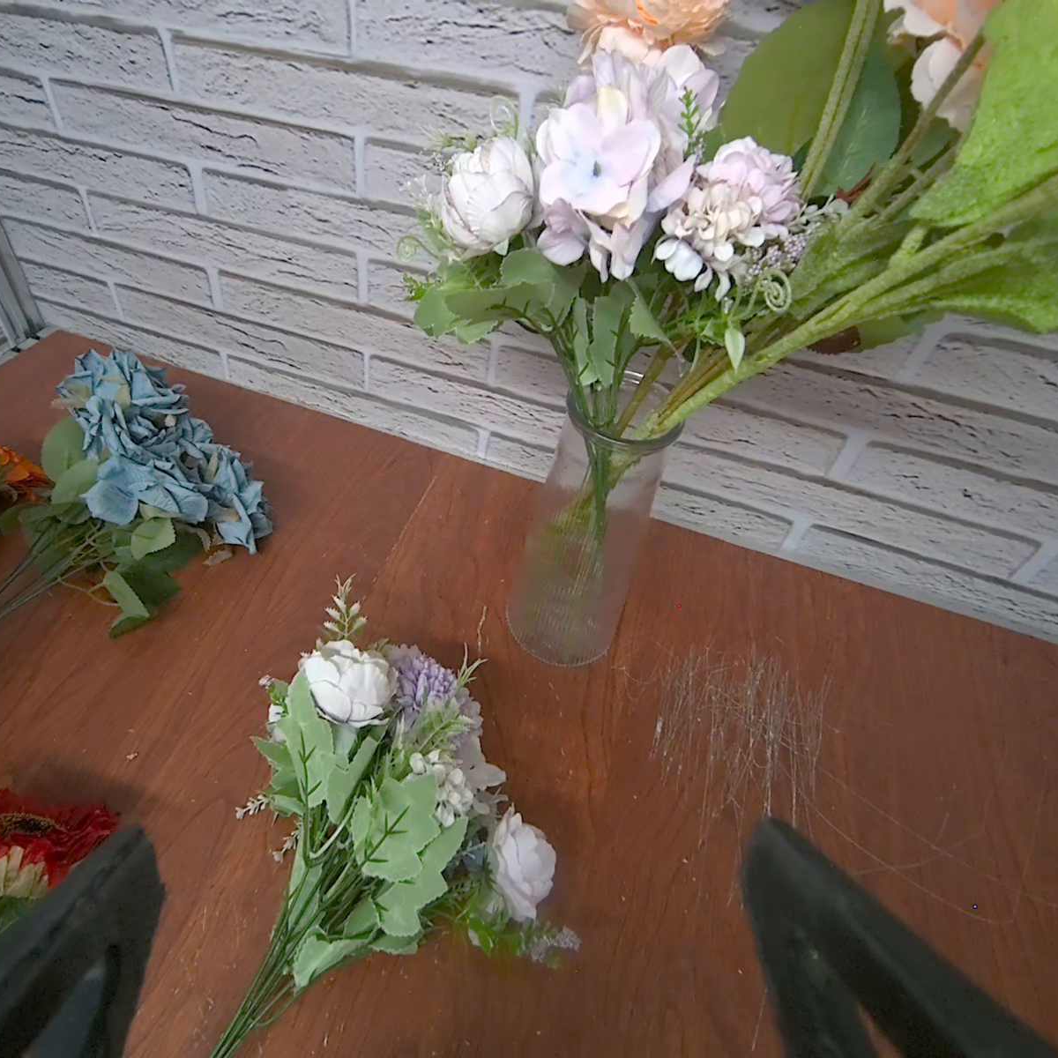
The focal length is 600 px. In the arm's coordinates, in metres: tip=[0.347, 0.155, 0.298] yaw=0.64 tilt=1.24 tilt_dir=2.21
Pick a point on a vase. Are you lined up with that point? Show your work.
Vase: at (586, 534)
Where the gripper would land if lowered straight down: (427, 1052)
Offset right in the image ≈ 0.096 m
Offset up in the image ≈ 0.231 m
Image right, in the arm's axes = (cos(yaw), sin(yaw)) = (cos(0.64), sin(0.64)) = (0.802, 0.597)
Image up, in the arm's axes = (-sin(yaw), cos(yaw)) = (-0.597, 0.802)
Move = offset right × image right + offset up × image up = 0.096 × (0.802, 0.597) + 0.231 × (-0.597, 0.802) = (-0.061, 0.243) m
Goal = tip + move = (0.347, 0.155) + (-0.061, 0.243) = (0.286, 0.398) m
Length of the move = √((-0.061)² + 0.243²) = 0.251 m
Lined up (within 0.02 m)? 0.251 ≥ 0.02, so no
